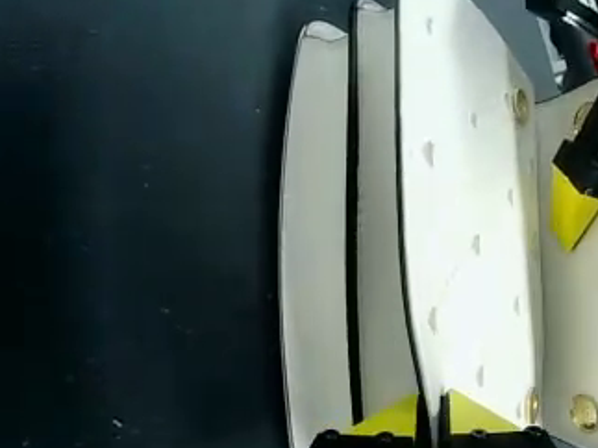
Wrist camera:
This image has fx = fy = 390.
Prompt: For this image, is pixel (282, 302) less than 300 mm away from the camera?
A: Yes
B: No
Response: A

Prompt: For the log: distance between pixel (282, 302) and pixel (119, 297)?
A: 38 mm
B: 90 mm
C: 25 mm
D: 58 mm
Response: D

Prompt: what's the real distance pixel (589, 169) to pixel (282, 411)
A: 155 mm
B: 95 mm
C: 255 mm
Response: A

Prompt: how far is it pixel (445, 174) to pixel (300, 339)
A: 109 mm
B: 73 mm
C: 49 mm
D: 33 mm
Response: B

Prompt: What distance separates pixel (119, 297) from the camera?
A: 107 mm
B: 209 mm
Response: A

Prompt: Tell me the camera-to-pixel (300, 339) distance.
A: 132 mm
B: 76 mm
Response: A

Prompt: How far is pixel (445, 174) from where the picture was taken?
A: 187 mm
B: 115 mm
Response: B

